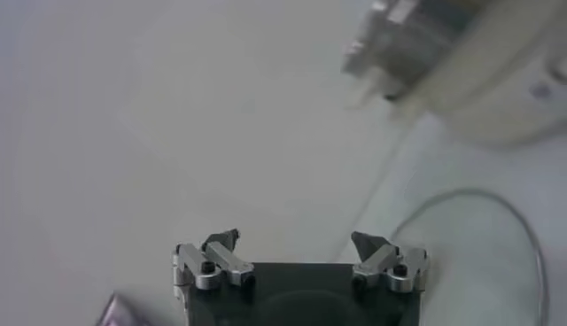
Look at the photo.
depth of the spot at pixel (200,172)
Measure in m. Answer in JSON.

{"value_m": 0.717}

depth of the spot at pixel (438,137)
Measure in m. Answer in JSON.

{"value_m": 0.526}

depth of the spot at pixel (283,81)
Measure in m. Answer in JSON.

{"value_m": 0.685}

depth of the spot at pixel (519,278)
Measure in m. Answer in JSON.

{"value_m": 0.275}

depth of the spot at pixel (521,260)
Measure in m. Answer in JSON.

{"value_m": 0.281}

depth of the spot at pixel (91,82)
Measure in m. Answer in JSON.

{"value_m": 0.708}

